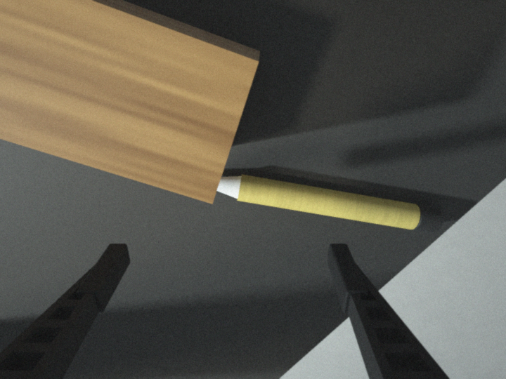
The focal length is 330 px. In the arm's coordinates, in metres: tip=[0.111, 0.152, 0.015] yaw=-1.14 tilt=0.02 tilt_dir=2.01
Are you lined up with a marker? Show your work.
Marker: pixel (332, 203)
Going straight down, the gripper lands at: (237, 191)
Error right in the image ~ 0.049 m
Error up in the image ~ 0.001 m
Image right, in the arm's axes = (cos(yaw), sin(yaw)) = (cos(-1.14), sin(-1.14)) = (0.418, -0.909)
Image up, in the arm's axes = (-sin(yaw), cos(yaw)) = (0.909, 0.418)
Move = error right * image right + error up * image up = 0.049 * (0.418, -0.909) + 0.001 * (0.909, 0.418) = (0.021, -0.044) m
New position = tip + move = (0.111, 0.152) + (0.021, -0.044) = (0.132, 0.108) m
Distance to move = sqrt(0.021**2 + (-0.044)**2) = 0.049 m
Lined up (within 0.02 m)? 0.049 >= 0.02, so no
